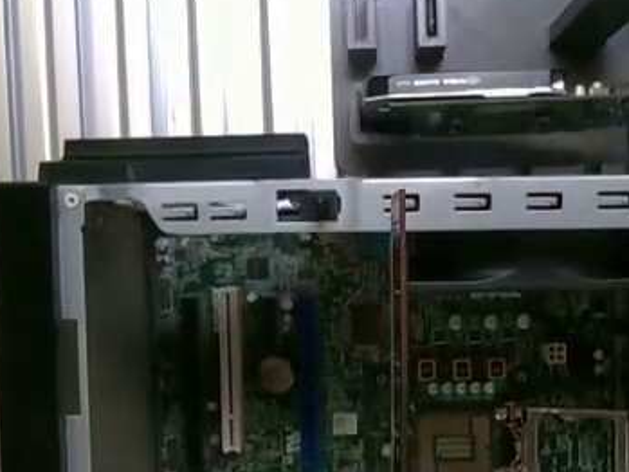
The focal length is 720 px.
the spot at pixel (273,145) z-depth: 25.7 centimeters
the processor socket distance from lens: 36.5 centimeters
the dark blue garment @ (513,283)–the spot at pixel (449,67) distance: not found
